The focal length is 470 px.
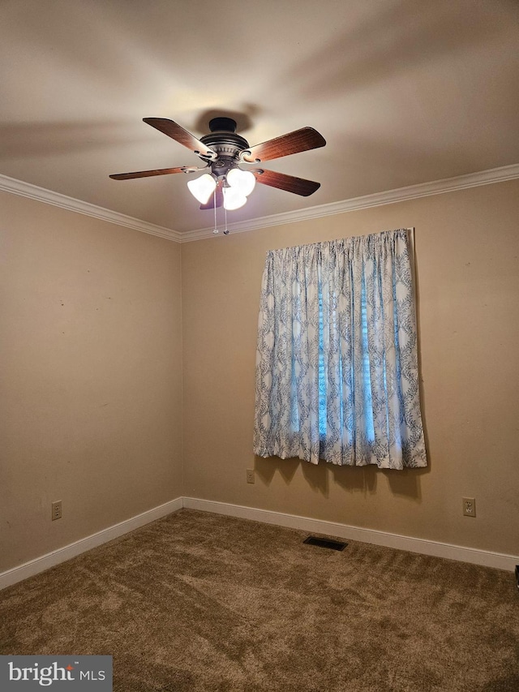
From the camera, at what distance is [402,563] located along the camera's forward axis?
3102 millimetres

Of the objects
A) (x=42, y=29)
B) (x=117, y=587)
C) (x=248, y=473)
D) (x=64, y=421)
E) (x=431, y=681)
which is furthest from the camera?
(x=248, y=473)

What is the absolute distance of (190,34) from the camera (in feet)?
5.53

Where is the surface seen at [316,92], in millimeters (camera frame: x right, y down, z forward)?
(250, -1107, 2066)

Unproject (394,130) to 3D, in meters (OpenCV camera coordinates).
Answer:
(0.69, -1.11, 2.42)

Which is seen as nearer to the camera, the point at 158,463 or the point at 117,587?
the point at 117,587

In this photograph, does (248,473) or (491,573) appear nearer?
(491,573)

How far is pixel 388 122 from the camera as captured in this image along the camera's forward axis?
7.70ft

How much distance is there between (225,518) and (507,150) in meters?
3.37

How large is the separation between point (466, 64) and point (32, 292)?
276 cm

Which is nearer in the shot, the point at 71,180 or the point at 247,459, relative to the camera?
the point at 71,180

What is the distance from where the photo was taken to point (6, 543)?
2938mm

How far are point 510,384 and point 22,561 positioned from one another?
3.31 metres

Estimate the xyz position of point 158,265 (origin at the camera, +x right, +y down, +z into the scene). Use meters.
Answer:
(-0.90, -0.71, 4.19)

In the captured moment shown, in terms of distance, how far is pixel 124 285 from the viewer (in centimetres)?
384

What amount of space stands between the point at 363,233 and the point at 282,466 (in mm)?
1941

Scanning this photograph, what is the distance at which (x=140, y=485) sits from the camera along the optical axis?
12.9ft

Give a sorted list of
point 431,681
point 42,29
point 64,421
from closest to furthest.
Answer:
1. point 42,29
2. point 431,681
3. point 64,421

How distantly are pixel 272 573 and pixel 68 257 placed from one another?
8.42ft

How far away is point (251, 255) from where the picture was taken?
404cm

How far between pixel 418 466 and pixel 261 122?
2.36 metres

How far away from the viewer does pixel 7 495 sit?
2.96 metres

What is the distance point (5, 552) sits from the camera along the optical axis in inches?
115
